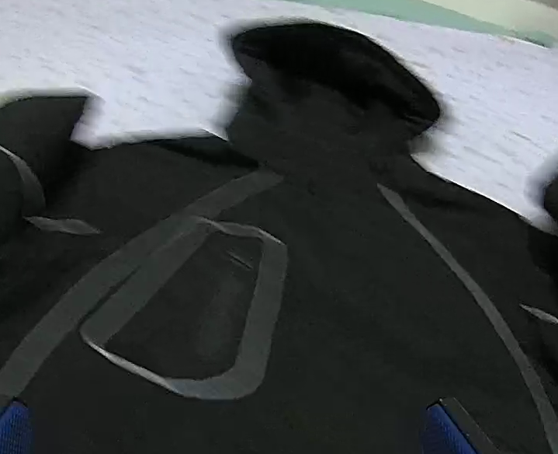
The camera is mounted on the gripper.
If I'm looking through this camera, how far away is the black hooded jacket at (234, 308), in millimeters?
335 mm from the camera.
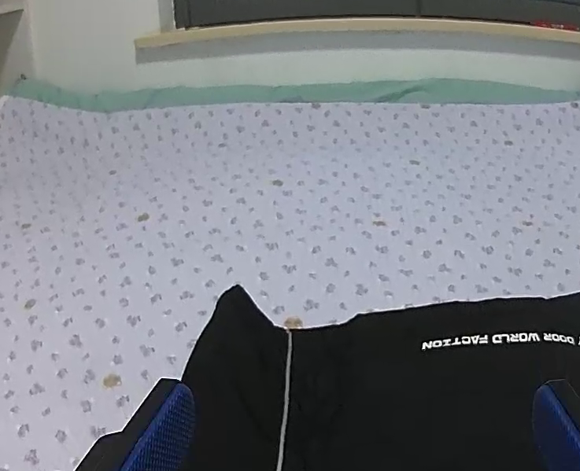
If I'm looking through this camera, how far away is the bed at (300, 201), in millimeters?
709 mm from the camera.
